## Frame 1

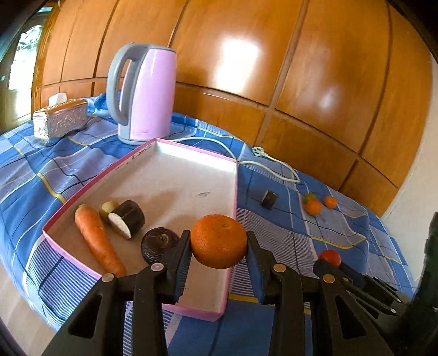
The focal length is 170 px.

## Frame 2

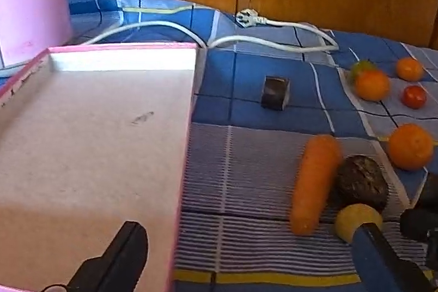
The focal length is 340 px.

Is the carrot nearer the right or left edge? right
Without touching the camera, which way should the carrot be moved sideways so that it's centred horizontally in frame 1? right
